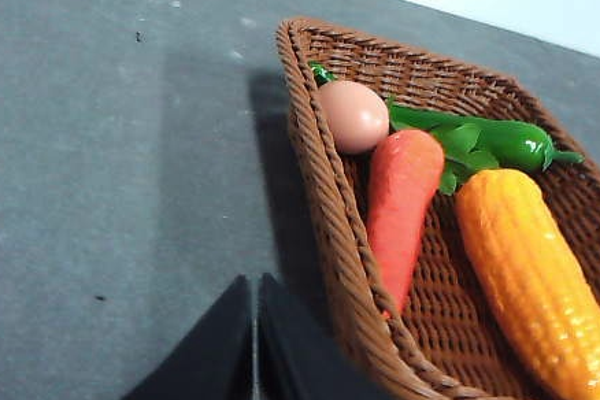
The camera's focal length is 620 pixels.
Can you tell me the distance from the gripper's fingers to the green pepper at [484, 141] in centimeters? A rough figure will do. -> 31 cm
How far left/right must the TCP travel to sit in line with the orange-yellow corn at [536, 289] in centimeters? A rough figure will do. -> right: 12 cm
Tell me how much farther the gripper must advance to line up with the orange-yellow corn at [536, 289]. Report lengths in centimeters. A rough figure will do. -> 13 cm
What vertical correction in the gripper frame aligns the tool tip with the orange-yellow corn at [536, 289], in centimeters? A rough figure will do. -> down: 9 cm
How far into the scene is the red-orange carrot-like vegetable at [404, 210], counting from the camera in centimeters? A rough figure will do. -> 31 cm
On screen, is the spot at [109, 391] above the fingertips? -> no
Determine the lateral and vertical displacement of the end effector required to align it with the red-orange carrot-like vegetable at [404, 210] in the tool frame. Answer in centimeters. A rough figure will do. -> right: 7 cm and down: 7 cm
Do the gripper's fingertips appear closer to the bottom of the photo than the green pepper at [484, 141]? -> yes
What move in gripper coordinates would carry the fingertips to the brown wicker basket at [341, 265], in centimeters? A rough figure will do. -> right: 3 cm, down: 5 cm and forward: 10 cm
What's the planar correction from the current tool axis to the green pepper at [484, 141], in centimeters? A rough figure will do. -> right: 14 cm and down: 7 cm
